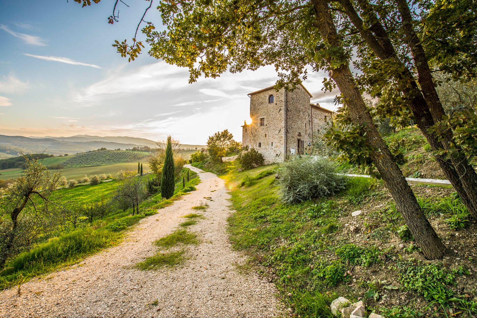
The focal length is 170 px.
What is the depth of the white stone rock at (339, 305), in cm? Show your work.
Edges: (332, 313), (347, 299)
Physical span ~ 29.3 cm
Span in pixels = sqrt((347 - 332)**2 + (313 - 299)**2) = 21 px
Distance = focal length * physical span / span in pixels = 170 * 29.3 / 21 = 237.2 cm
